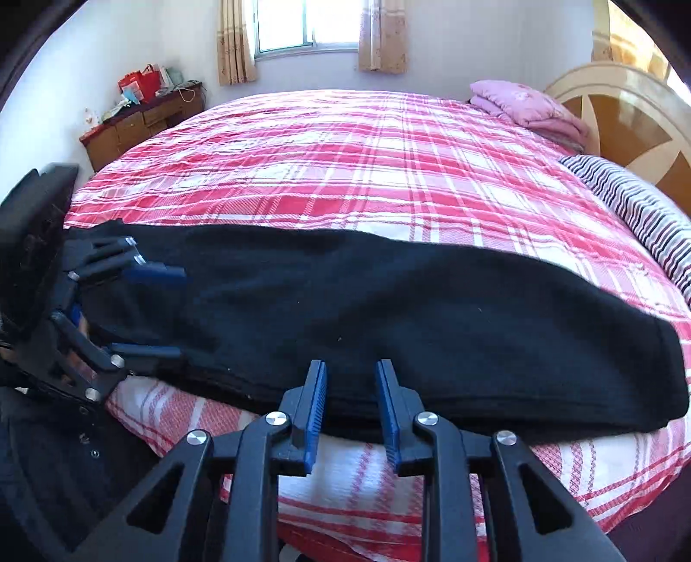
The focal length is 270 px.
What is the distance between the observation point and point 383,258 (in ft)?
0.580

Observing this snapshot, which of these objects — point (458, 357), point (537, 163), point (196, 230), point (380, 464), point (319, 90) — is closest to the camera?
point (380, 464)

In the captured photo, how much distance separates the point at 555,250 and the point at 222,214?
363mm

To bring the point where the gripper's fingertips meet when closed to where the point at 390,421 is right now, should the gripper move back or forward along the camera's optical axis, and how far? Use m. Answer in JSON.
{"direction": "back", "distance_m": 0.050}

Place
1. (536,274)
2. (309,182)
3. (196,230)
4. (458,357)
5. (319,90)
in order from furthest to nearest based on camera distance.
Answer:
(319,90) > (309,182) > (196,230) > (536,274) > (458,357)

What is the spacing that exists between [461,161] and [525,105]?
0.765 m

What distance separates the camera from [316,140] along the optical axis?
0.442m

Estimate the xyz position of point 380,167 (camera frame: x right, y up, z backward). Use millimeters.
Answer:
(48, 193, -358)

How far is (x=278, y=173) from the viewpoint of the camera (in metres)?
0.347

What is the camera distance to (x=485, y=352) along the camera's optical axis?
0.121 meters

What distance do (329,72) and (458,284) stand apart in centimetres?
240.0

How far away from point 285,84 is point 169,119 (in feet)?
3.755

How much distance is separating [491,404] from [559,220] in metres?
0.320

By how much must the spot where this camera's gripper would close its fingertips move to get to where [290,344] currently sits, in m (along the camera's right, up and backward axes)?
(-0.034, 0.010, -0.018)

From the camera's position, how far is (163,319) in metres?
0.180

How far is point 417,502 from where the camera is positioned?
0.270ft

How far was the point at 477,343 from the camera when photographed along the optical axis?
0.412 feet

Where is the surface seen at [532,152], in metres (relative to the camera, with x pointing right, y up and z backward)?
(0.487, 0.383, -0.497)

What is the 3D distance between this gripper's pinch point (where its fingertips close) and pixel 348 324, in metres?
0.029

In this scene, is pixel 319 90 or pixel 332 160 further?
pixel 319 90

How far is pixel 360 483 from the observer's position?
93mm

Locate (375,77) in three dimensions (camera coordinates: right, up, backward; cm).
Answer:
(22.0, 179.4, -160.3)

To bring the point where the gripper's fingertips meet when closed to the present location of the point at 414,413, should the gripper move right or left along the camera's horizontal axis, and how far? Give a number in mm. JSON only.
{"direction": "right", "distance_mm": 21}

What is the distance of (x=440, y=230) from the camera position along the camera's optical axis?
216 millimetres

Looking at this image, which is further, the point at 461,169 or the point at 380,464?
the point at 461,169

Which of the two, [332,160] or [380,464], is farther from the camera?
[332,160]

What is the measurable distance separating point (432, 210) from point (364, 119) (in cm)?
48.0
